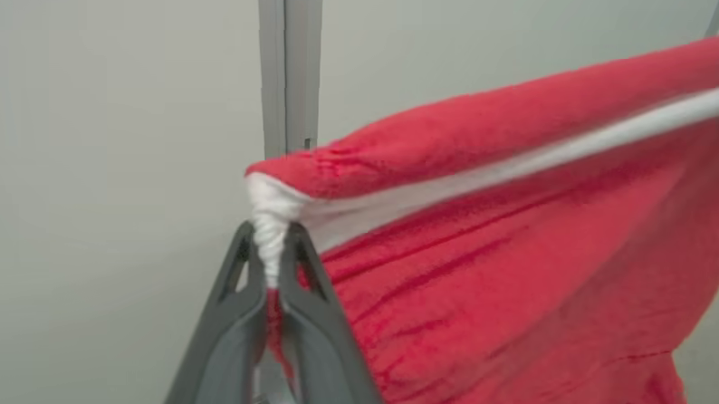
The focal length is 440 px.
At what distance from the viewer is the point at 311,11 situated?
0.450 meters

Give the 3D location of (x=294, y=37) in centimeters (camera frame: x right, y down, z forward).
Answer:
(-6.8, -17.3, 46.0)

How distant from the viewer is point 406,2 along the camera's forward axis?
0.512 meters

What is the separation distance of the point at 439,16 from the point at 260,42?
0.754 feet

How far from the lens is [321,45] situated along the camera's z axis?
476 millimetres

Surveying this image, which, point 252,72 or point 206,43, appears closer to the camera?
point 206,43

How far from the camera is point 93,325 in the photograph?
18.05 inches

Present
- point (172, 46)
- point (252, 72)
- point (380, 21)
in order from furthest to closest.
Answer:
point (380, 21), point (252, 72), point (172, 46)

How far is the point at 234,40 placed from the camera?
1.403ft

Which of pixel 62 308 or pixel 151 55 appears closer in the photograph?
pixel 151 55

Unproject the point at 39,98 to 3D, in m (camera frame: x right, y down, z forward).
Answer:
(-0.269, -0.089, 0.333)

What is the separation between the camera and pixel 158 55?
0.385 m

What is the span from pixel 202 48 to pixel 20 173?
0.203 m

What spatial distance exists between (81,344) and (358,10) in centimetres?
48.4

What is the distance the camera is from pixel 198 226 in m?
0.492

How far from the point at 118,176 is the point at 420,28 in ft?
1.250

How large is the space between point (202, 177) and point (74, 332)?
227 mm

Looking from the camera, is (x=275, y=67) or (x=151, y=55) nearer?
(x=151, y=55)

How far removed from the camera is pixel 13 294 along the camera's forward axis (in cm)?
38.6

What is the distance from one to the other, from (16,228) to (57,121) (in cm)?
11.1

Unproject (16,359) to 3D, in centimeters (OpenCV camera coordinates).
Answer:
(-36.3, 16.9, 41.4)

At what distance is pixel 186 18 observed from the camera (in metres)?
0.388

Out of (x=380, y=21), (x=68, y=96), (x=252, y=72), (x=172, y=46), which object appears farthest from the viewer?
(x=380, y=21)
